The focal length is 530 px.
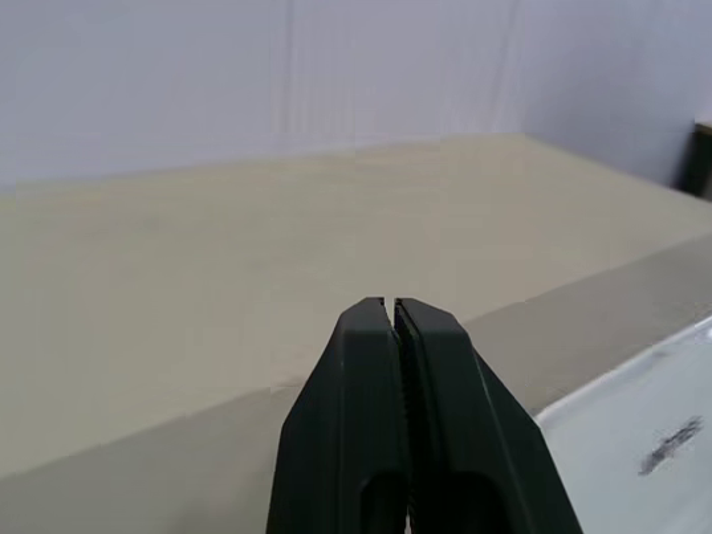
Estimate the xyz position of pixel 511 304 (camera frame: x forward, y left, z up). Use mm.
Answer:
(368, -109, -26)

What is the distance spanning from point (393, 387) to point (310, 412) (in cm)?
1.1

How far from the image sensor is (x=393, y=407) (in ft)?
0.21

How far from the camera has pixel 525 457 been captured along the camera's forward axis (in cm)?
6.2

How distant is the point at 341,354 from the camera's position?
0.07m

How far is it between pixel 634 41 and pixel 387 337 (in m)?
0.97

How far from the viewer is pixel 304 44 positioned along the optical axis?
566 millimetres

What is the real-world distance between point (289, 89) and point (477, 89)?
1.009 ft

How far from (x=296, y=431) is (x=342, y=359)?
0.01 m

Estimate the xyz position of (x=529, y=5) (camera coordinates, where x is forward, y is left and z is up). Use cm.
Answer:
(73.5, -24.2, 36.5)

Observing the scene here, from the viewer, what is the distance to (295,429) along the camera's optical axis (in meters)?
0.07

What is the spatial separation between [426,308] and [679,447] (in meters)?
0.18

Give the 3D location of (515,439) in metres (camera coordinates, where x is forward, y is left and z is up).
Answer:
(0.063, -0.020, -0.021)

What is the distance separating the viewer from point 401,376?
71mm

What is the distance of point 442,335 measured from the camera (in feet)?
0.25

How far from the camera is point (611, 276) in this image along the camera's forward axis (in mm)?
423

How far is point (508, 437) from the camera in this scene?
0.06 meters

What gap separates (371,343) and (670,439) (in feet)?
0.62
